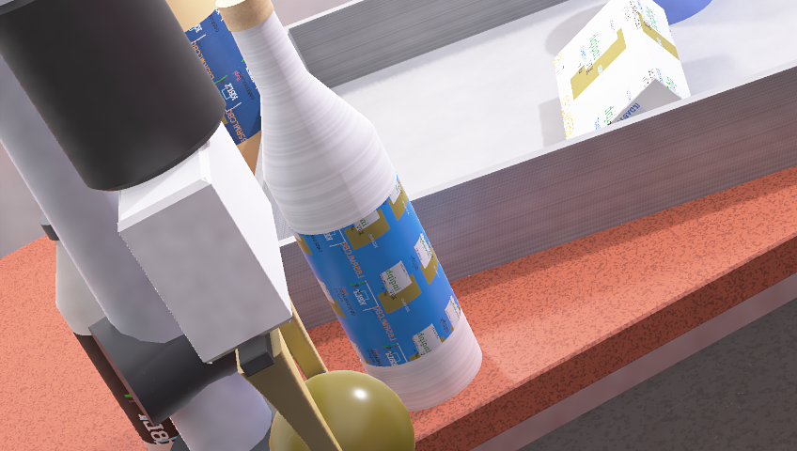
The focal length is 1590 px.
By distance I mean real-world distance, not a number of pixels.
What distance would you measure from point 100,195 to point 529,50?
0.60 metres

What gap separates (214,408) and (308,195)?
154 millimetres

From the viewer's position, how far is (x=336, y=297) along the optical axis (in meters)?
1.01

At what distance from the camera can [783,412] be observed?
1.82 m

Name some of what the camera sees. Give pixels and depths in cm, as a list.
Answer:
- box (618, 67): 118.7 cm

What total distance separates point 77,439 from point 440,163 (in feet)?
1.21

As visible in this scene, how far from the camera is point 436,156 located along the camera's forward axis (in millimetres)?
1324

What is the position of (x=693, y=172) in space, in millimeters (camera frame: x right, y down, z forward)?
(206, -37, 1113)

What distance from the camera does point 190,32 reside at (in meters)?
1.35

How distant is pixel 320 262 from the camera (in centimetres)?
100.0

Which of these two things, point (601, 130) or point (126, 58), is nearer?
point (126, 58)

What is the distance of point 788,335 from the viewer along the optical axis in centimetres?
192.3

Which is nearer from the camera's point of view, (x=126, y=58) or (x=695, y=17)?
(x=126, y=58)

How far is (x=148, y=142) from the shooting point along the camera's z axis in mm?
529

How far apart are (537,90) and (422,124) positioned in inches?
4.16

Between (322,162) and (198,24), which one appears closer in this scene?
(322,162)

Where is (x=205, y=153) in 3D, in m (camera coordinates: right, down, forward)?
(-0.065, -0.024, 0.539)

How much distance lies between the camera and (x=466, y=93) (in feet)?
4.58
